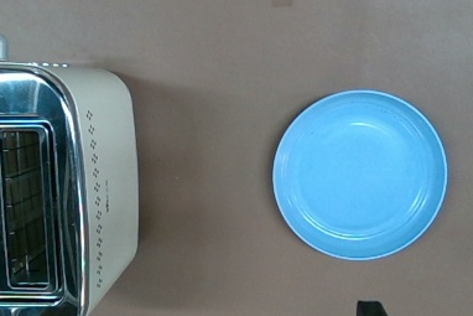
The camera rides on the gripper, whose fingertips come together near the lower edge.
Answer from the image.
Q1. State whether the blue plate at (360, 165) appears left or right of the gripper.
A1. Right

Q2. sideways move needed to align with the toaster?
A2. Left by 15.5cm

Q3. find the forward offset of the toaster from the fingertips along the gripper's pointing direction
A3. Around 23.9cm

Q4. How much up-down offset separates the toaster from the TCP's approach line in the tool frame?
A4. Up by 4.7cm

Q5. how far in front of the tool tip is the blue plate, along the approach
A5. Around 39.9cm

